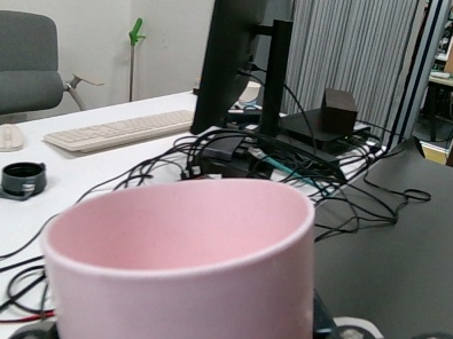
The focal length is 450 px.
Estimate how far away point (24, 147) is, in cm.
95.7
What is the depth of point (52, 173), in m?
0.860
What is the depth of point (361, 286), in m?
0.647
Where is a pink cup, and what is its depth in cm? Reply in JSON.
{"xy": [180, 281], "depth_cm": 8.7}
